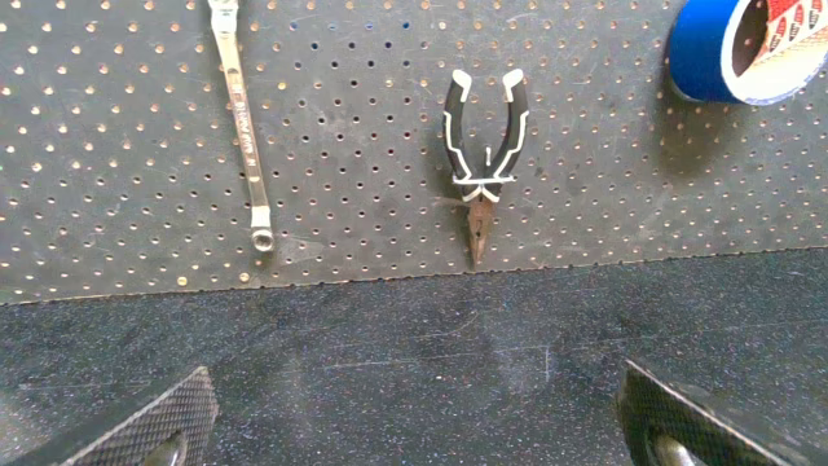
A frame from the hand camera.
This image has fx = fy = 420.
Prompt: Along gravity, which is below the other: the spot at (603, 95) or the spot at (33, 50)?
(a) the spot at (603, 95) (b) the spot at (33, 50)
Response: a

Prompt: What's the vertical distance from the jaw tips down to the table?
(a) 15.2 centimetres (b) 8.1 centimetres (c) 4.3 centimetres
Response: a

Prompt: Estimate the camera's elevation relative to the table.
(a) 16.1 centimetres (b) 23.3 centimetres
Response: b

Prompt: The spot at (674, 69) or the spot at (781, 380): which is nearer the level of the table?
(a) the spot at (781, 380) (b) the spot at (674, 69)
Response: a

